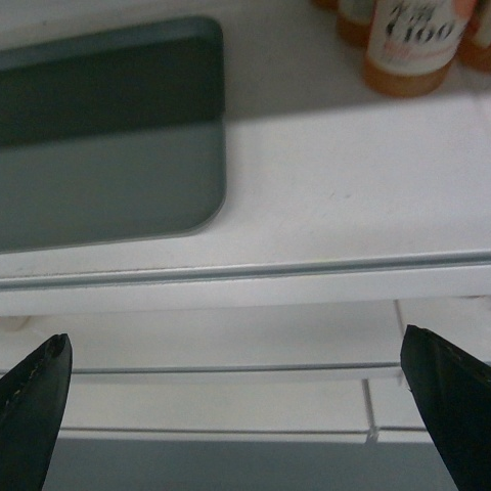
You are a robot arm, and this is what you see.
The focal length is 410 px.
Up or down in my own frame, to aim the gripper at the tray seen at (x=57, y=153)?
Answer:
down
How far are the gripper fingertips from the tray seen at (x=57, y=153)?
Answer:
~298 mm
